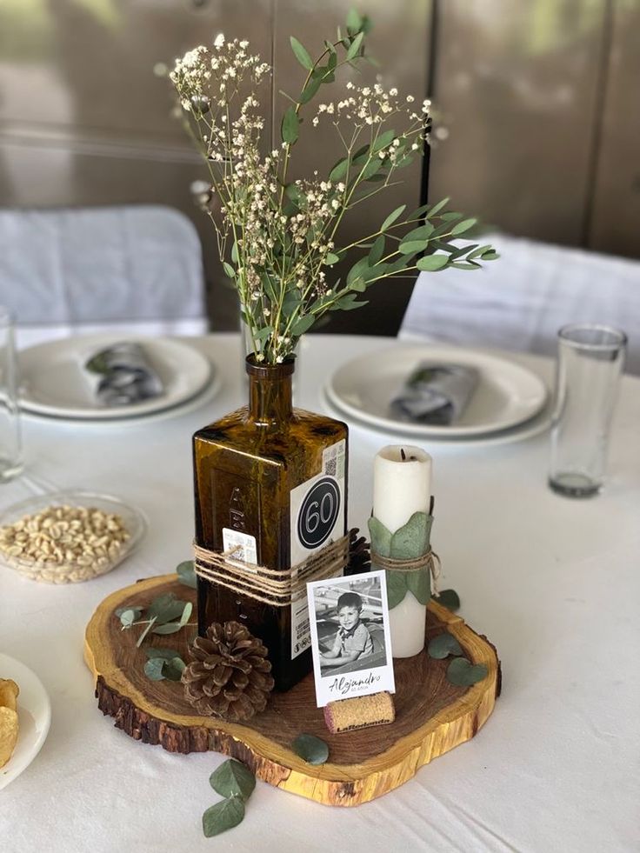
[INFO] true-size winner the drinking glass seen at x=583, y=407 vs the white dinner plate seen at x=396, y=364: white dinner plate
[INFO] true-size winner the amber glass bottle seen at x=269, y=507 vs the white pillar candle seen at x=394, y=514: amber glass bottle
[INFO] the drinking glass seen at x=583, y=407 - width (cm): 5.7
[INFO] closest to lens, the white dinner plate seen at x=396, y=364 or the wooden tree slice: wooden tree slice
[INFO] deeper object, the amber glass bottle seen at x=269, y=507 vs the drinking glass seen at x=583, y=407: drinking glass
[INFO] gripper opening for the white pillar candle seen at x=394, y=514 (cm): 3.8
